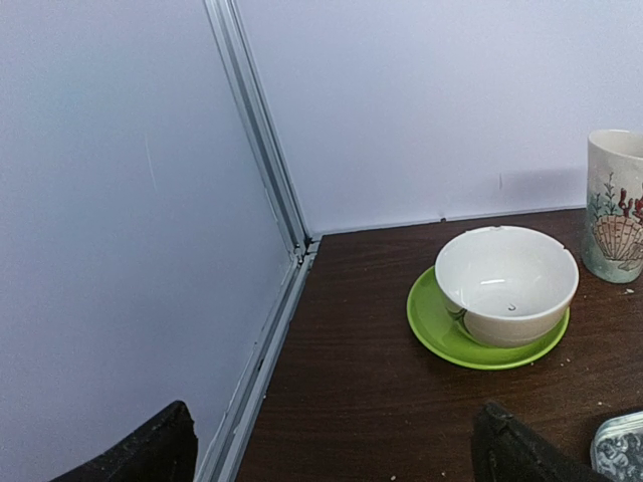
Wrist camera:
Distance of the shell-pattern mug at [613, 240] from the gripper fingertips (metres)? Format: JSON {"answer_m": 0.314}
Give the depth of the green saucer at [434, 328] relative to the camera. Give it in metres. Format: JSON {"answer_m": 0.278}
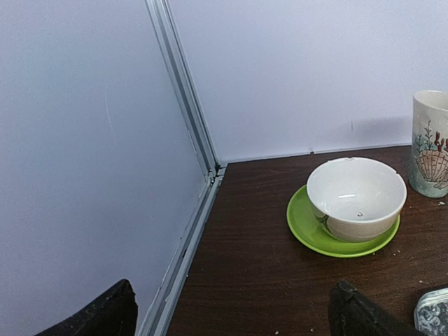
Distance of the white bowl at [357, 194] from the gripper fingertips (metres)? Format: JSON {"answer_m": 0.250}
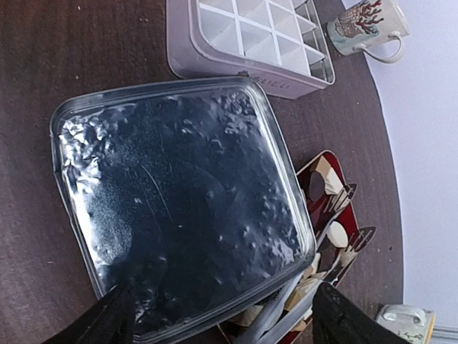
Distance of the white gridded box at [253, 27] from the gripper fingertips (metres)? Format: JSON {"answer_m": 0.221}
